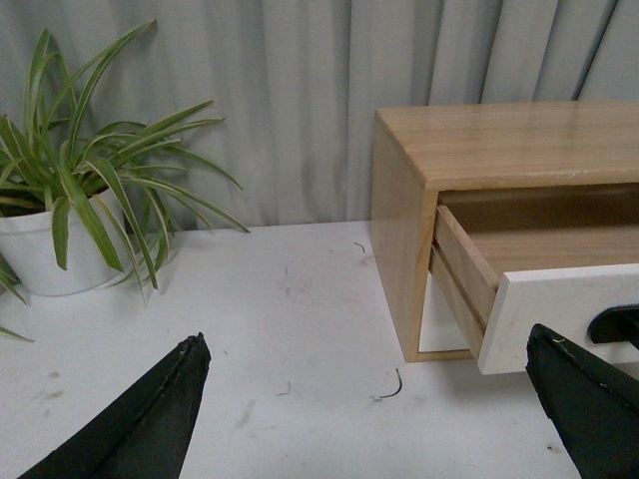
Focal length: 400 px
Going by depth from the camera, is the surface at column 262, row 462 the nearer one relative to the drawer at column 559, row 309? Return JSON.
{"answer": false}
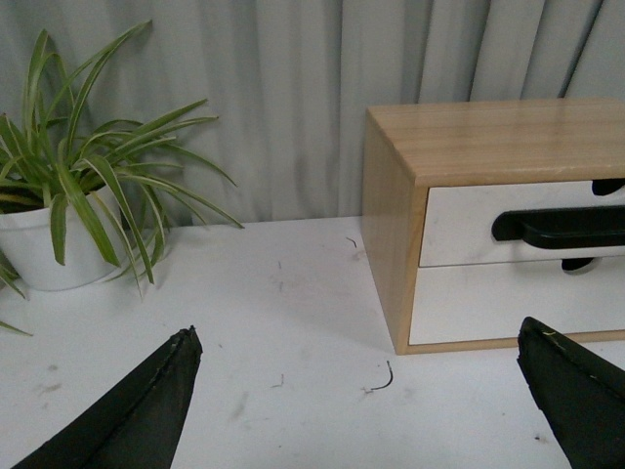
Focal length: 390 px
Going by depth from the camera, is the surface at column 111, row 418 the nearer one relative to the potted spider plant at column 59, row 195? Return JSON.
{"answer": true}
